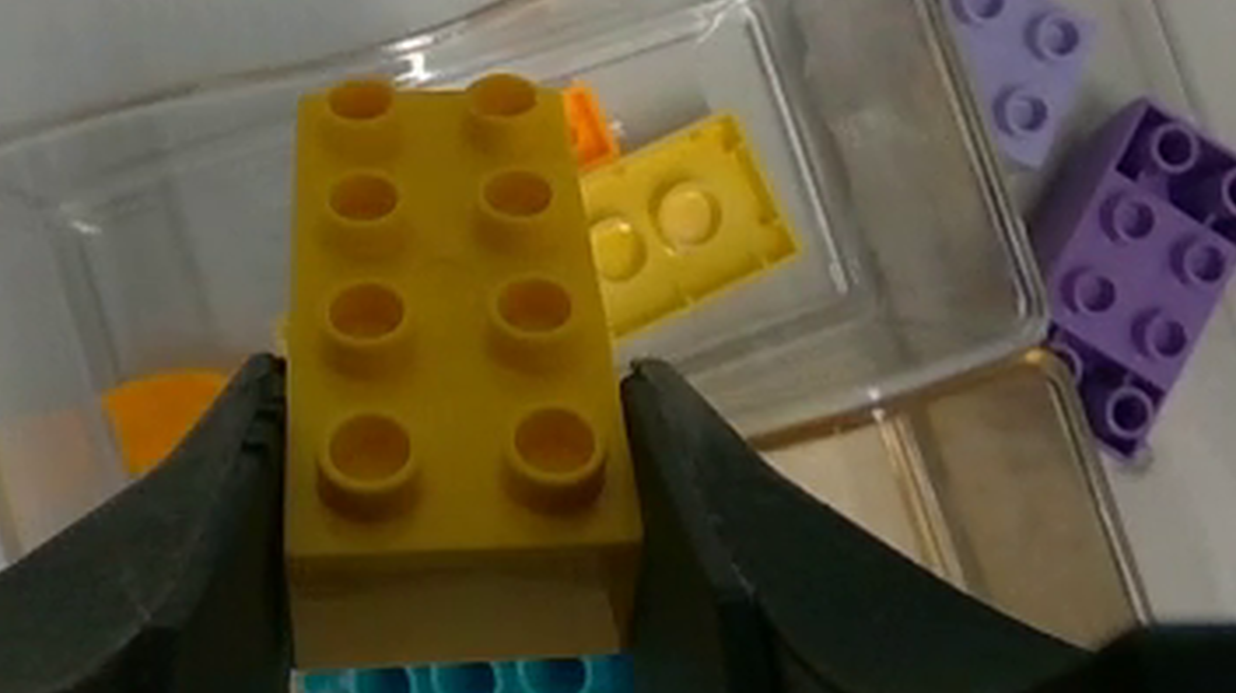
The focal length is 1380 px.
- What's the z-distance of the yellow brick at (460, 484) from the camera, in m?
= 0.123
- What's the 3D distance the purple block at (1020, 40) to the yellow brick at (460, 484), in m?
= 0.179
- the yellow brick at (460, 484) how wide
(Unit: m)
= 0.031
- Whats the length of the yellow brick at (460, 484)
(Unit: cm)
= 6.1
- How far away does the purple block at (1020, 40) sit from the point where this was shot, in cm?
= 25.9
